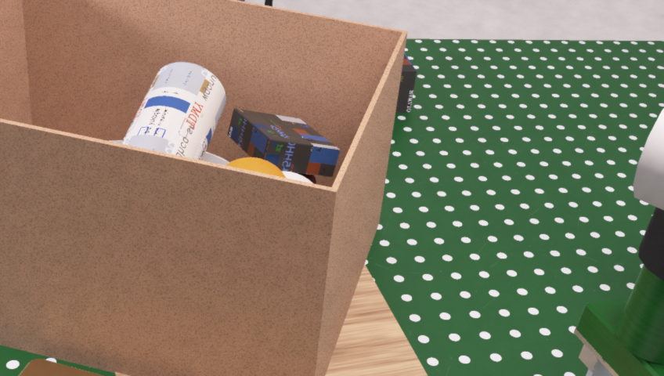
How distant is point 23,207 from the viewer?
28.89 inches

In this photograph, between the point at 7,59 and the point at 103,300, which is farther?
the point at 7,59

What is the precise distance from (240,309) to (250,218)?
0.084 meters

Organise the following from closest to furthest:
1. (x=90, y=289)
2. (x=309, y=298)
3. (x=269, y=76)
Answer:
1. (x=309, y=298)
2. (x=90, y=289)
3. (x=269, y=76)

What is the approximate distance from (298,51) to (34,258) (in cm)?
33.3

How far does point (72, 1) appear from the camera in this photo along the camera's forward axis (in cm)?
97.3

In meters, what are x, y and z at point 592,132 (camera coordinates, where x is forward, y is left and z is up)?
(1.251, -0.338, 0.072)

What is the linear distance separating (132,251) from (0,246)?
0.374 feet

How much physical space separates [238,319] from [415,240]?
31.4 centimetres

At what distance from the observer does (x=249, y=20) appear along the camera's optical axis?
3.080 feet

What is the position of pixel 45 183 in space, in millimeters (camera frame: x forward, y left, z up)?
(717, 213, 3)

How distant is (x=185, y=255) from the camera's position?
0.721 m

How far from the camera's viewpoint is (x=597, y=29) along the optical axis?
12.214 ft

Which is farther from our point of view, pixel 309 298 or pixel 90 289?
pixel 90 289

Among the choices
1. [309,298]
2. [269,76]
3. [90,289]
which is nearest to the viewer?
[309,298]

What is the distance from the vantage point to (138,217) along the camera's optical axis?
71.3 centimetres

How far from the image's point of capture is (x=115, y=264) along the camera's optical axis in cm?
74.1

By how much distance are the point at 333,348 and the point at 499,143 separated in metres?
0.456

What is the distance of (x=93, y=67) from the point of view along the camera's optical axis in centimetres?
100.7

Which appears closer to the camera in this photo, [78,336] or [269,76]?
[78,336]

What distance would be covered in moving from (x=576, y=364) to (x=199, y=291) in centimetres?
35.6

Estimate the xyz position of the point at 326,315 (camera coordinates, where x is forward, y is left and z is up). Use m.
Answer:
(0.749, 0.004, -0.099)

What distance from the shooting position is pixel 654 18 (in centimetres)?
388.4
